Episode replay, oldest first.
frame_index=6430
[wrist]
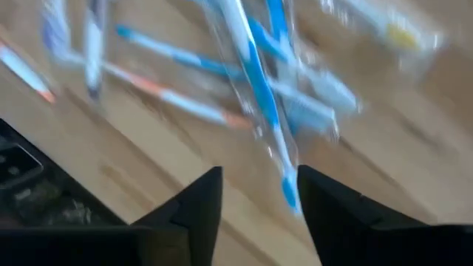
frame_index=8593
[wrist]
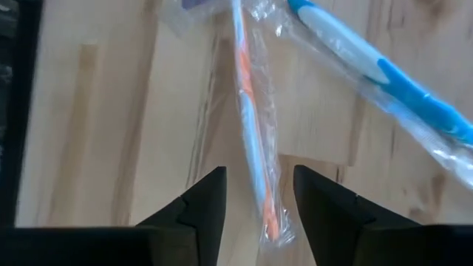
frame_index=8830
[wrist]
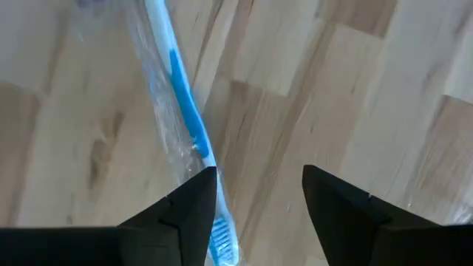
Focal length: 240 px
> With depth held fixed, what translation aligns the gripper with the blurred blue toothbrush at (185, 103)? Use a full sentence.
Pointing the fingers straight at the blurred blue toothbrush at (185, 103) calls for a shift of 0.043 m left and 0.023 m up.
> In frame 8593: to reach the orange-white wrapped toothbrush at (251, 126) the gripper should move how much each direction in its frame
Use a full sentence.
Measured from the fingertips in the gripper frame, the orange-white wrapped toothbrush at (251, 126) lies 0.005 m left, 0.011 m up and 0.033 m forward.
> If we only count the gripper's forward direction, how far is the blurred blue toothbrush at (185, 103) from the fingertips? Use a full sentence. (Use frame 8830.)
The axial distance from the jaws to the blurred blue toothbrush at (185, 103) is 0.039 m.
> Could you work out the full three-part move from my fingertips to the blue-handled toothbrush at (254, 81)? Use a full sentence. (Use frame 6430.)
Relative to the gripper's fingertips, the blue-handled toothbrush at (254, 81) is positioned 0.002 m left, 0.031 m up and 0.070 m forward.
